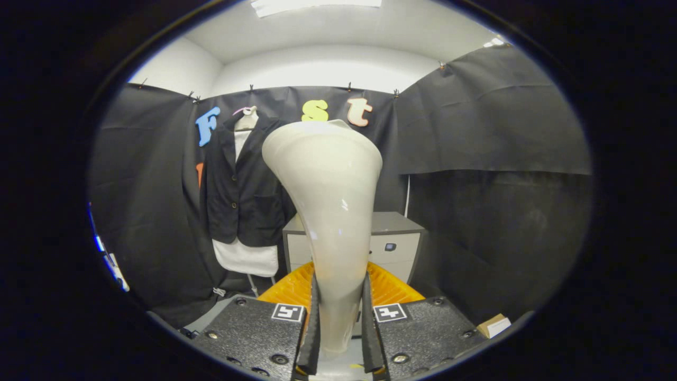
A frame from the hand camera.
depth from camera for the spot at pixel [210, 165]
around 0.583 m
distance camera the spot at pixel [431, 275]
around 0.875 m
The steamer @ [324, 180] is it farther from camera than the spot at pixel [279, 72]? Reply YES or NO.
NO
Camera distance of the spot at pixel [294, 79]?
around 1.098 m
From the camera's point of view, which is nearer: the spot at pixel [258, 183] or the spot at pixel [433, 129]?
the spot at pixel [258, 183]
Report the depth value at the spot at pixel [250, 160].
around 0.624 m
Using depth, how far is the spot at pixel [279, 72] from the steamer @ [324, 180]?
around 1.666 m
